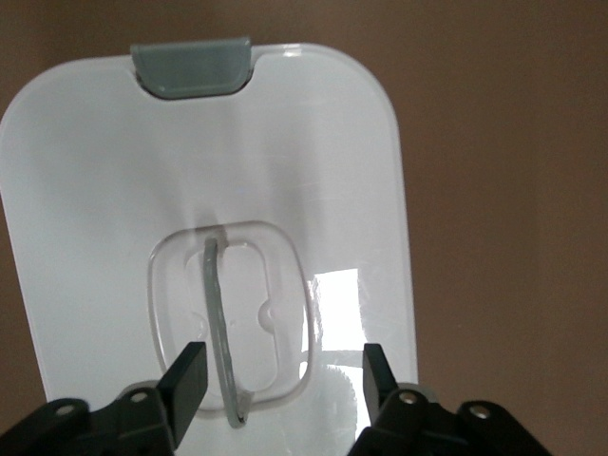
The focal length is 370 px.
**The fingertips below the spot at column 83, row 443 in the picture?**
no

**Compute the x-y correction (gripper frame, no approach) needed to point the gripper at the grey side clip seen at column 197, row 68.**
left 0.050 metres, up 0.148 metres

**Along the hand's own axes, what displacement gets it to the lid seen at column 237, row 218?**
left 0.031 metres, up 0.065 metres, forward 0.061 metres

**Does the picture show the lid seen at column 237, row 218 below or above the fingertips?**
above

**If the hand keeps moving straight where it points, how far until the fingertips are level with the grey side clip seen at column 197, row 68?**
0.050 metres

